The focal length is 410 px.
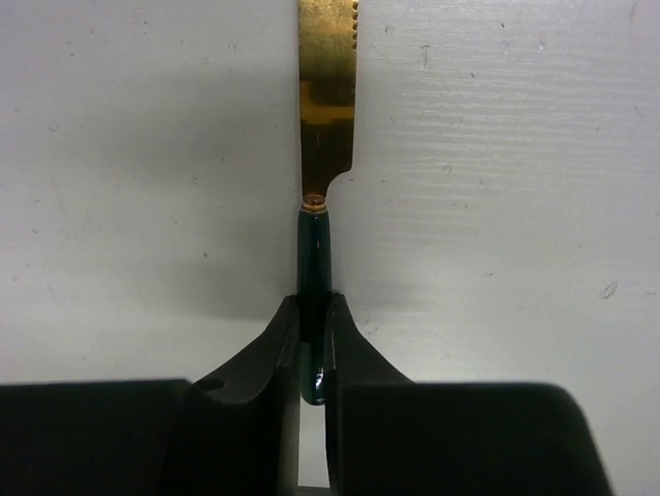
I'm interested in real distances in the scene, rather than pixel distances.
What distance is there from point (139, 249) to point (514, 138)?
13.0 cm

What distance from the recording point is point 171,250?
14.5cm

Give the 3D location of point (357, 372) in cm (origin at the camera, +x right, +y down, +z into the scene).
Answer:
(0.5, 2.4, 7.9)

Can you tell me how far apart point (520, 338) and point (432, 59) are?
0.343ft

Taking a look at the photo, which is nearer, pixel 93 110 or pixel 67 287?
pixel 93 110

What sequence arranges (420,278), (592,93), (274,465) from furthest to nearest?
(420,278) → (592,93) → (274,465)

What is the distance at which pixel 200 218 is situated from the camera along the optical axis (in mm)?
139

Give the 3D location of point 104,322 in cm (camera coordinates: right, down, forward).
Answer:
(-9.0, 2.9, 16.1)

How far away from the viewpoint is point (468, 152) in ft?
0.408

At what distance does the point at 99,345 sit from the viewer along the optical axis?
0.167 metres

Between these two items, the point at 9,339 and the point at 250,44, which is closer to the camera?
the point at 250,44

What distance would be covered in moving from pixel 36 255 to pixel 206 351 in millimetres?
71

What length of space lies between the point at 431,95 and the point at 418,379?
4.23 inches

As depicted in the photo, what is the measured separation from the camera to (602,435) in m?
0.172

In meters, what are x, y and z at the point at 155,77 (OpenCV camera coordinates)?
(-0.051, -0.050, 0.121)

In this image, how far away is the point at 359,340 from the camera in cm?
9.8

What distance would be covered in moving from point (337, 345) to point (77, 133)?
0.348 ft

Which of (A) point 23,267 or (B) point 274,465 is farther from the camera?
(A) point 23,267

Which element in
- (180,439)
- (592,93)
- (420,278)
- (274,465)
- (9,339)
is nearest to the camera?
(180,439)

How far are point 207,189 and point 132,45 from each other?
4.6 centimetres

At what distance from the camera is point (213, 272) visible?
14.8 cm

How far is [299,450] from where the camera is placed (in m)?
0.081

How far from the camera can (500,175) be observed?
0.416 feet
